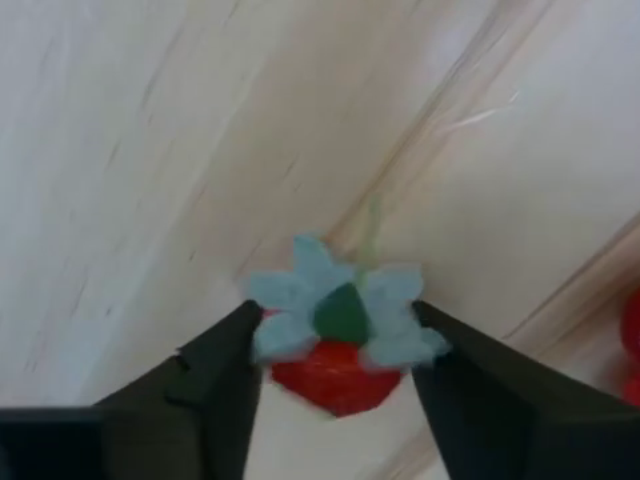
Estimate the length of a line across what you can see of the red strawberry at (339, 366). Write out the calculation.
Real size ≈ 1.5 cm
Edge pixels: (317, 406), (352, 344)
Size in the image = √((352 - 317)² + (406 - 344)²) = 71 px
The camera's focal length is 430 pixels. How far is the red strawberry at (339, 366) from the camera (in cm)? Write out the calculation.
Distance from the camera = focal length × real size / size in the image = 430 × 1.5 / 71 = 9.1 cm
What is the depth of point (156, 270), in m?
0.108
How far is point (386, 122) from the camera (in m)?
0.092
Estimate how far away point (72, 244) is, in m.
0.105
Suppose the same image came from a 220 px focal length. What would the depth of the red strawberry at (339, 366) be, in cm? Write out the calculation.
Distance from the camera = focal length × real size / size in the image = 220 × 1.5 / 71 = 4.6 cm
